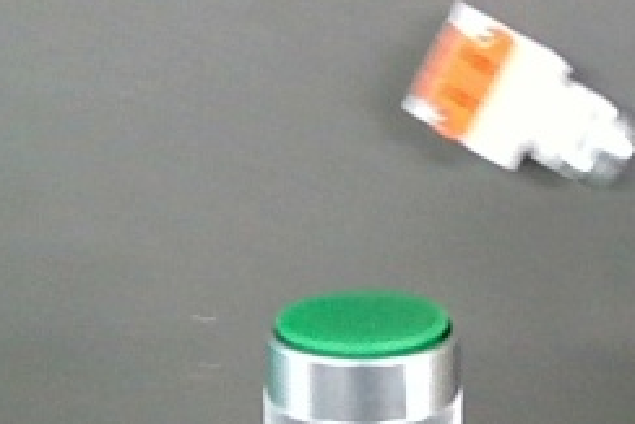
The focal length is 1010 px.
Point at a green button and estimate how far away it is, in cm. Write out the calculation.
Pixel: (337, 326)
Opposite edges: (277, 325), (448, 325)
Span in pixels = 448 - 277 = 171 px
Actual span ≈ 2.4 cm
Distance = focal length × actual span / span in pixels = 1010 × 2.4 / 171 = 14.2 cm
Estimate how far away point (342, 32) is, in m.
0.323
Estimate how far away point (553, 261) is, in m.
0.340
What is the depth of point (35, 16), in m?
0.322
